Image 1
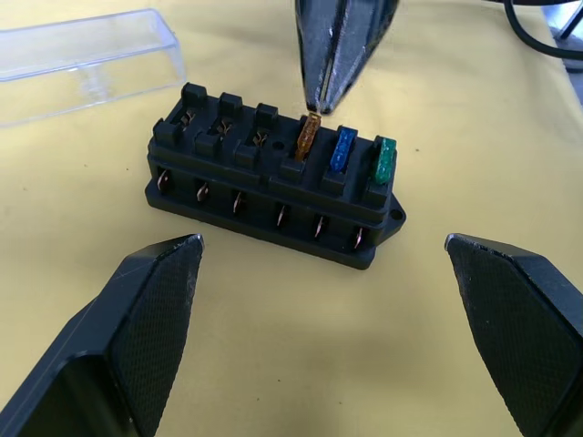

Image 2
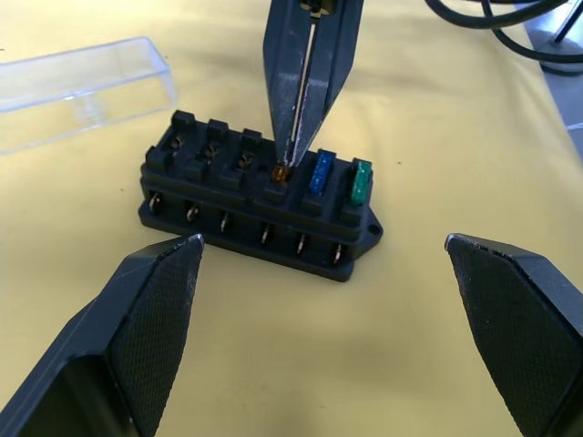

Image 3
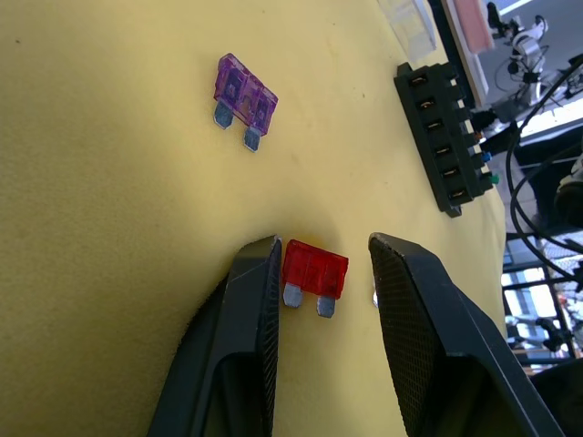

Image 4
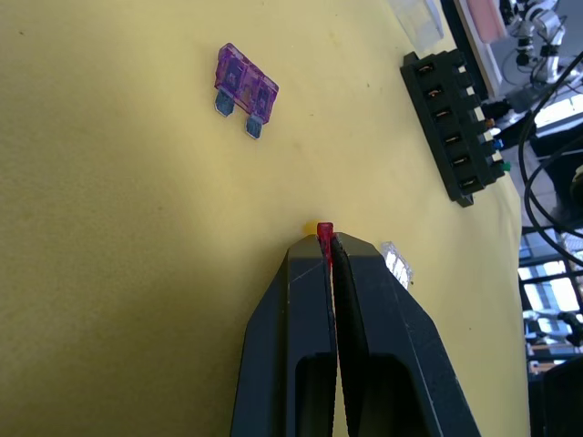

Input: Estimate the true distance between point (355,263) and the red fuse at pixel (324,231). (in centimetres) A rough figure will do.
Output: 3 centimeters.
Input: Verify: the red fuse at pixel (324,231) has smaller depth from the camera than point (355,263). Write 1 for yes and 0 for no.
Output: 0
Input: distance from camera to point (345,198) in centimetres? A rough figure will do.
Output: 13 centimeters.
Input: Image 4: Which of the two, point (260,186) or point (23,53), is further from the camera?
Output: Point (260,186).
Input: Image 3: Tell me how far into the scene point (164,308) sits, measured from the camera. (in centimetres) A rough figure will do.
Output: 7 centimeters.
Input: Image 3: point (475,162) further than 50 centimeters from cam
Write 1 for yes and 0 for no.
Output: 0
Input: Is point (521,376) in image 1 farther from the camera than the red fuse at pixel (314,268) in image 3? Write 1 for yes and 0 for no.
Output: 0
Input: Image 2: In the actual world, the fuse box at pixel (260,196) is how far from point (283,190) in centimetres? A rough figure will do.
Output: 1 centimeter.
